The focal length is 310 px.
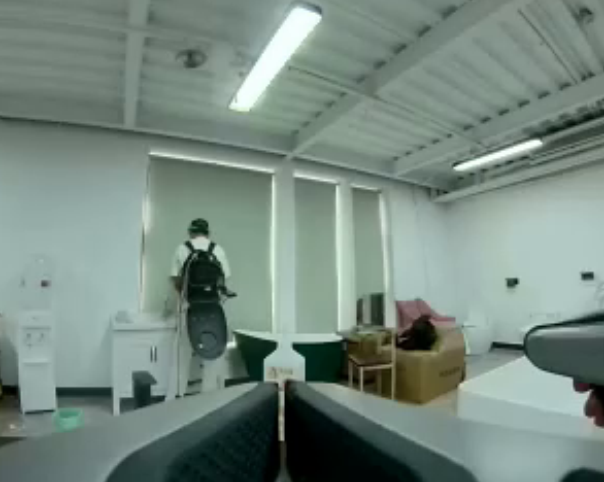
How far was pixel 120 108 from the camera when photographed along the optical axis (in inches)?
114.45

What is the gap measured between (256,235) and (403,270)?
2458 mm

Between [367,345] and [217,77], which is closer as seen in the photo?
[217,77]

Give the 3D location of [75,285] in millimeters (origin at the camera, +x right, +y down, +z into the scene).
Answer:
(-2259, 463, 2679)

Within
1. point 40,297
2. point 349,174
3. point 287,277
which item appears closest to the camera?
point 40,297

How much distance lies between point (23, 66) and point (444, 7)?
11.586 ft

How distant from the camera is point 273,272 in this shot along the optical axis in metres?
3.917

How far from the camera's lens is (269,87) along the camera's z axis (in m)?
2.854

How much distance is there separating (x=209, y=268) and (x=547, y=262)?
4850 mm

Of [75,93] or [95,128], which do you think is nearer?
[75,93]

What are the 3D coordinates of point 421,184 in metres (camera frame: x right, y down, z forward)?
(2.071, -0.970, 5.208)

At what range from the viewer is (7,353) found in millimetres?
2223

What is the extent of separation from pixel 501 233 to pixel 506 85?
2830 mm

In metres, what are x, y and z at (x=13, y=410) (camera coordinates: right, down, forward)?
(-2.437, 1.499, 1.877)

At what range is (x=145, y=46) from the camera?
2102 mm

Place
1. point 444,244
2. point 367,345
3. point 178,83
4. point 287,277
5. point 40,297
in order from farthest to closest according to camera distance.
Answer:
point 444,244 > point 287,277 > point 367,345 > point 178,83 > point 40,297

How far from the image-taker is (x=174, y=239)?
3.322 m

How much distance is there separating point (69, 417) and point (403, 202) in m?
5.165

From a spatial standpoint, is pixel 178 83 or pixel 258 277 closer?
pixel 178 83

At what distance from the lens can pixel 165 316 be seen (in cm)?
293.1

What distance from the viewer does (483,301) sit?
501.3 cm

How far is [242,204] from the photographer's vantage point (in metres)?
3.834

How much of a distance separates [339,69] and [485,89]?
158.8 centimetres
